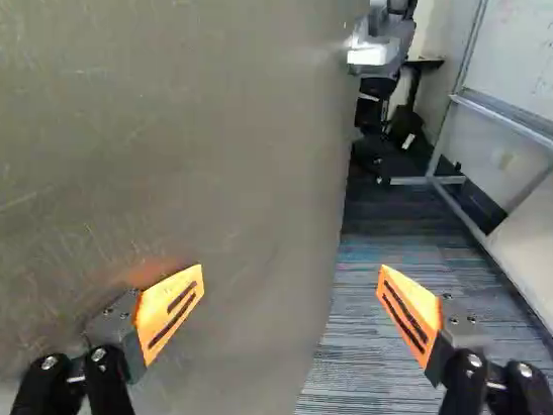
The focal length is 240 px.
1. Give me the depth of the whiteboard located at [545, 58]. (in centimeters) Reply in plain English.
The depth is 88.0cm.
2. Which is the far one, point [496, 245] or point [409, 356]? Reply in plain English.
The more distant is point [496, 245].
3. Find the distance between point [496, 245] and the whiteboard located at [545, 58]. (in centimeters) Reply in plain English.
Around 86.4cm.
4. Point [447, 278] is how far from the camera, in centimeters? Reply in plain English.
Looks like 116.8cm.
